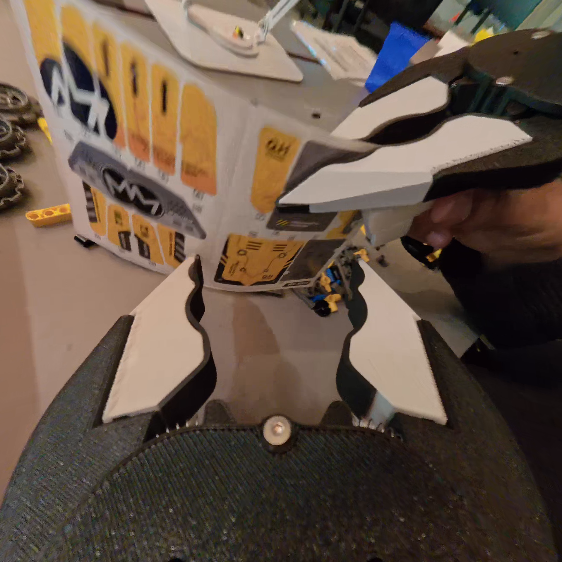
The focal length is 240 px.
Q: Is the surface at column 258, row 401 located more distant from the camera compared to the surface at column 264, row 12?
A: No
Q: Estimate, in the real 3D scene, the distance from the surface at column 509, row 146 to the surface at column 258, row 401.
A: 190 mm
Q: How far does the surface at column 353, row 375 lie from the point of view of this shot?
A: 70 mm
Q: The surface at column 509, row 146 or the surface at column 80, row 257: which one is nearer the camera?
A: The surface at column 509, row 146
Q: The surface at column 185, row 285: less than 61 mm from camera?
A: No
